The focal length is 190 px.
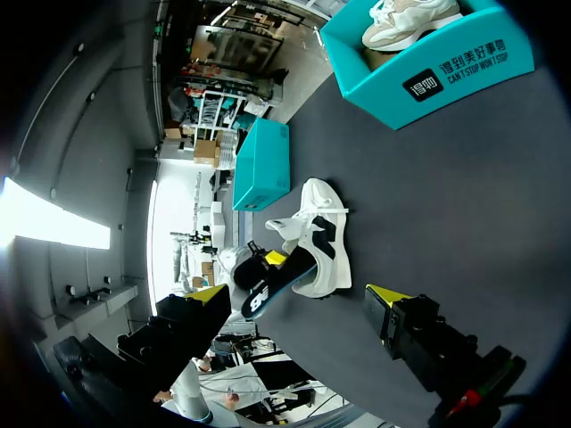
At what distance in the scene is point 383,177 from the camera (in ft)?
1.087

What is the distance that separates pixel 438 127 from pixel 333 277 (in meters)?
0.355

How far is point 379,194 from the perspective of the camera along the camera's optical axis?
339 mm

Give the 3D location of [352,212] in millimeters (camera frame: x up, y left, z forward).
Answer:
(16, -122, 403)

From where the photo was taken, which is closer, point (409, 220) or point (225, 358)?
point (409, 220)

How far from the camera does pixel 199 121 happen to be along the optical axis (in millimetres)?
3210

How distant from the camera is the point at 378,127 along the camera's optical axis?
33.5 centimetres

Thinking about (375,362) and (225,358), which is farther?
(225,358)

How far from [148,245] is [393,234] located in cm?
505.0

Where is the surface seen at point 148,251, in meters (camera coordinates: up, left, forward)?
(-0.772, 3.678, 3.496)

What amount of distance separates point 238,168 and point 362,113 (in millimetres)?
749

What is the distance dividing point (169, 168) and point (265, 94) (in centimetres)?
325.8

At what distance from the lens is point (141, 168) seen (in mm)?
3568

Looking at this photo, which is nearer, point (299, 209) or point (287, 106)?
point (299, 209)

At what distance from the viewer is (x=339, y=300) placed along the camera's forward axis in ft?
1.370

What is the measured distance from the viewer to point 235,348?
177.6cm

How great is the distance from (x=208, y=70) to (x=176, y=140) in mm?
2649

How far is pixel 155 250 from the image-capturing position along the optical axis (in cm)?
363.6

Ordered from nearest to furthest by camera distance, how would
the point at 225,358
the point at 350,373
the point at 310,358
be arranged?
the point at 350,373, the point at 310,358, the point at 225,358

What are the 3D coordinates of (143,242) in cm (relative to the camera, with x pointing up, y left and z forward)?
(-57.8, 383.3, 345.5)

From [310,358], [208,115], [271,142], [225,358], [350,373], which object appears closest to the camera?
[350,373]

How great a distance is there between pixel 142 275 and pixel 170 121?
389.9cm

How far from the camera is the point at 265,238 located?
87.1 cm
